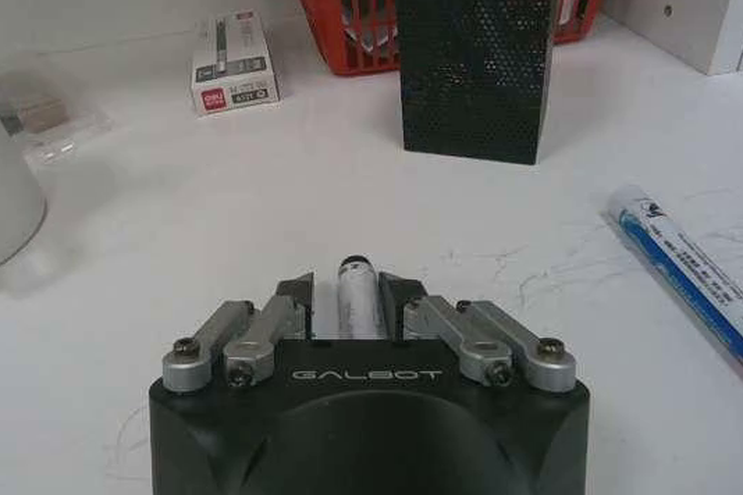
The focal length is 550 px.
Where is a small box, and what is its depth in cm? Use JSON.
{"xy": [233, 63], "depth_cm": 38.9}
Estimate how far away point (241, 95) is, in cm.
37.4
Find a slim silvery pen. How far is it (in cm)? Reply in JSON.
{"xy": [355, 296], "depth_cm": 20.6}
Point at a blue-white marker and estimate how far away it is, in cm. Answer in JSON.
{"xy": [703, 282], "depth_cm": 19.3}
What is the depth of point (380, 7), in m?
0.360
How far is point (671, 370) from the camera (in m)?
0.181
